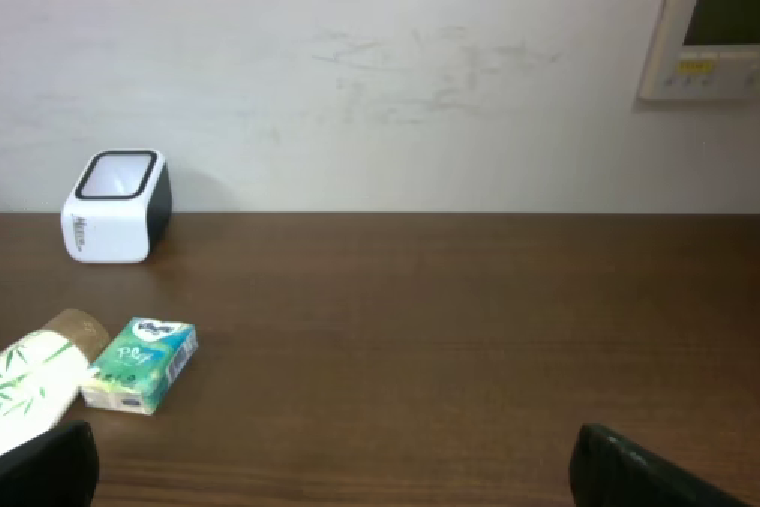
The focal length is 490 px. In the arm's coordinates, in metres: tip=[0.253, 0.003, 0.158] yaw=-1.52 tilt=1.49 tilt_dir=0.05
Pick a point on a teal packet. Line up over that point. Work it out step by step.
Teal packet: at (134, 372)
Where the gripper would land: below the image
Gap right in the image ≈ -0.135 m
Gap up in the image ≈ 0.182 m
Image right, in the arm's axes = (cos(yaw), sin(yaw)) = (cos(-1.52), sin(-1.52)) = (0.051, -0.999)
Image up, in the arm's axes = (-sin(yaw), cos(yaw)) = (0.999, 0.051)
Move = gap right × image right + gap up × image up = -0.135 × (0.051, -0.999) + 0.182 × (0.999, 0.051) = (0.175, 0.144) m
Goal = tip + move = (0.253, 0.003) + (0.175, 0.144) = (0.428, 0.147) m
Length of the move = √(0.175² + 0.144²) = 0.227 m
Lined up before moving (within 0.02 m)? 0.227 ≥ 0.02, so no
